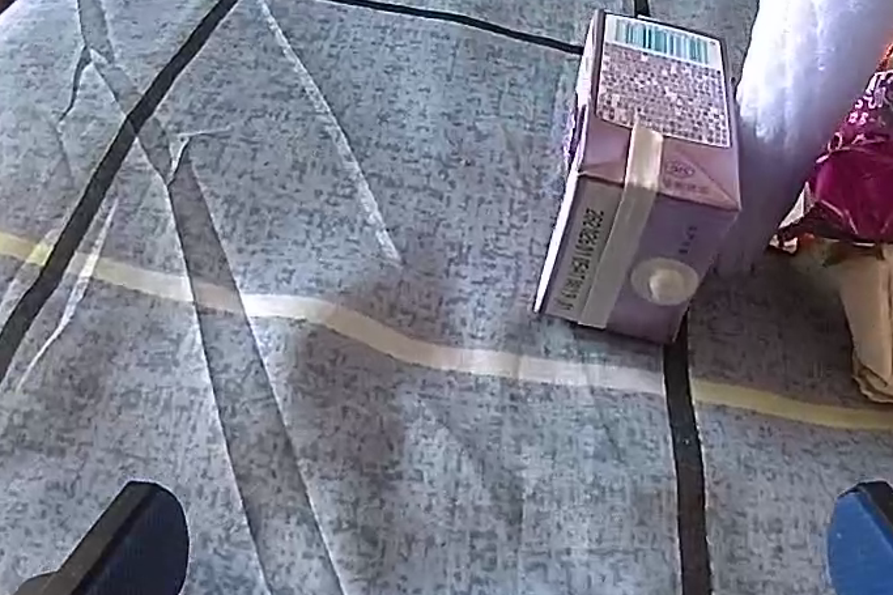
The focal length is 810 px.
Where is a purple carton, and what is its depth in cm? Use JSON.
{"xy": [647, 213], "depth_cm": 17.1}
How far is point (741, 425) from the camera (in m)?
0.189
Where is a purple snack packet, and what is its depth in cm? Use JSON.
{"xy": [887, 178], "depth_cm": 18.1}
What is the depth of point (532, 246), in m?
0.221
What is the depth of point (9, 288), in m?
0.175
